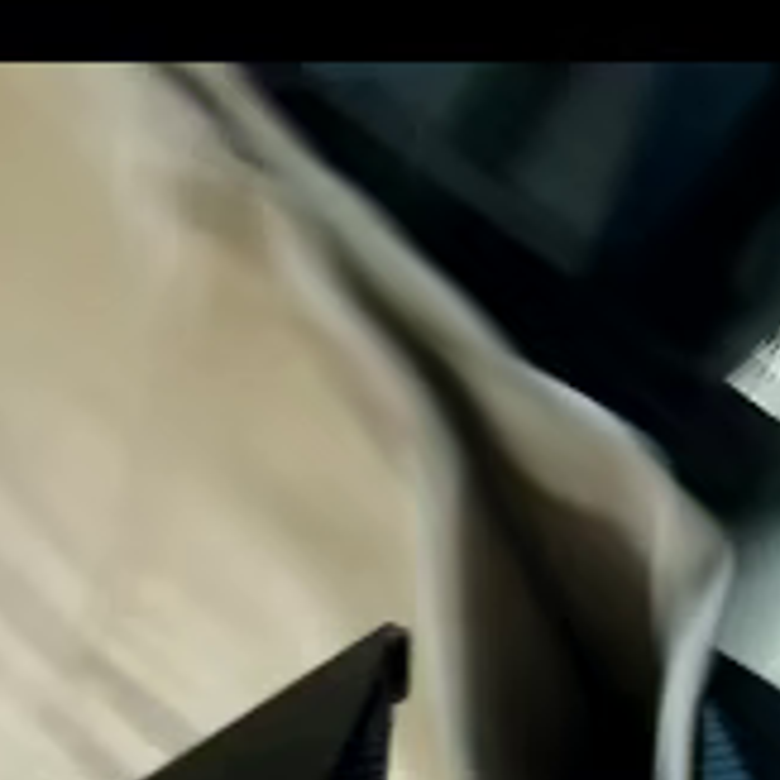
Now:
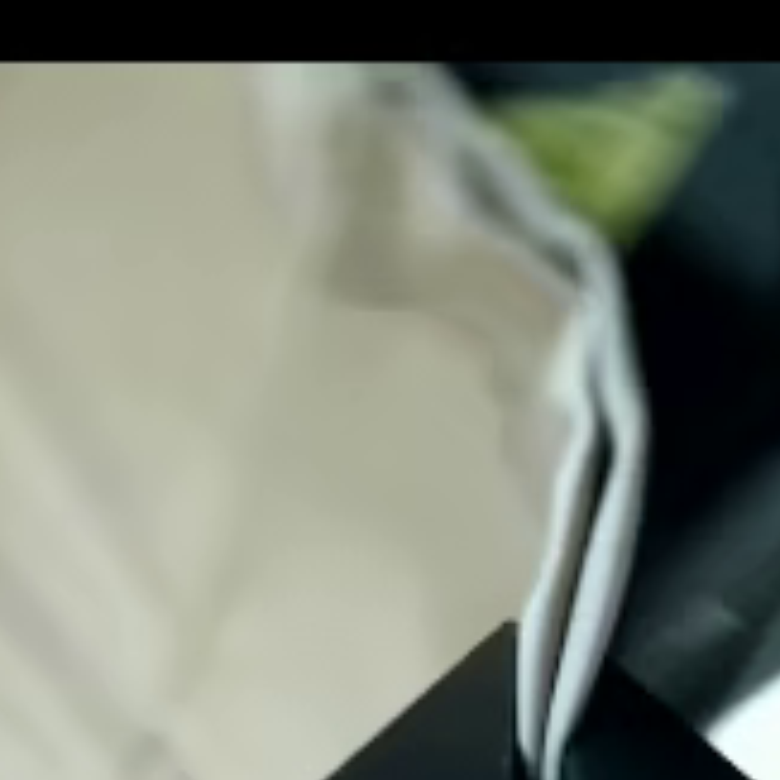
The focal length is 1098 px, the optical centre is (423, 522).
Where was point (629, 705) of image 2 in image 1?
on the gripper
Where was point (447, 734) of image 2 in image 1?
on the gripper
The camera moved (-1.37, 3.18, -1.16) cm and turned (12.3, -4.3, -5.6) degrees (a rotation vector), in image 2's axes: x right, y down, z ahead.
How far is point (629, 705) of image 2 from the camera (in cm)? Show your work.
Same point in image 1: it moves with the camera, so can't triangulate
Depth by eye: about 13.1 cm
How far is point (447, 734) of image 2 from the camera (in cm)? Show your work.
Same point in image 1: it moves with the camera, so can't triangulate
Depth by eye: about 12.5 cm
